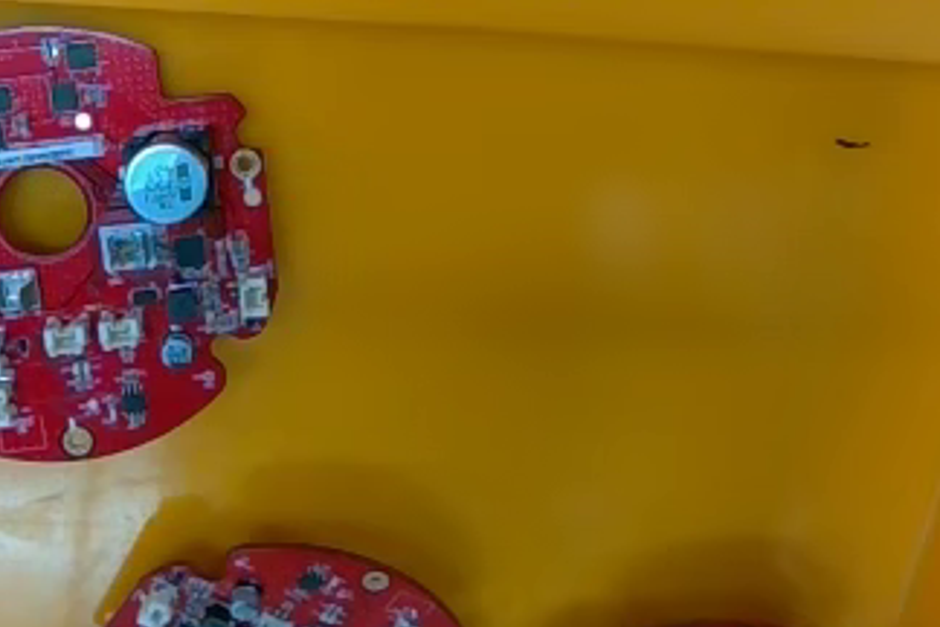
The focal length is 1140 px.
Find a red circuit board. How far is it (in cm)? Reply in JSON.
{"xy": [65, 352], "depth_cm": 23.2}
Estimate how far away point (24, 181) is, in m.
0.235
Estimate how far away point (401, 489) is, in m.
0.272
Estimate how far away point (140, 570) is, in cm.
27.5
